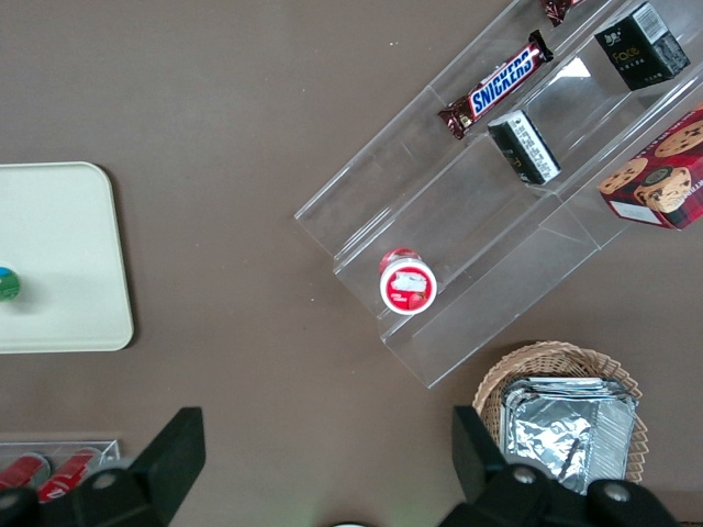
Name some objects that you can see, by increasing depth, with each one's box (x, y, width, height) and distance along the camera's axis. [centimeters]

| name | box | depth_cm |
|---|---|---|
| red cookie box | [599, 102, 104, 127] | 33.1 |
| chocolate candy bar | [595, 2, 95, 88] | 39.1 |
| chocolate candy bar | [488, 111, 72, 73] | 40.6 |
| chocolate candy bar | [438, 31, 116, 108] | 49.7 |
| clear acrylic display stand | [295, 0, 408, 388] | 51.2 |
| silver foil package | [500, 378, 137, 116] | 56.4 |
| white rectangular tray | [0, 162, 133, 192] | 57.8 |
| wicker basket | [473, 341, 175, 142] | 57.8 |
| green ball | [0, 267, 20, 35] | 57.8 |
| red soda can | [0, 452, 51, 38] | 62.5 |
| clear acrylic display stand | [0, 440, 120, 31] | 64.9 |

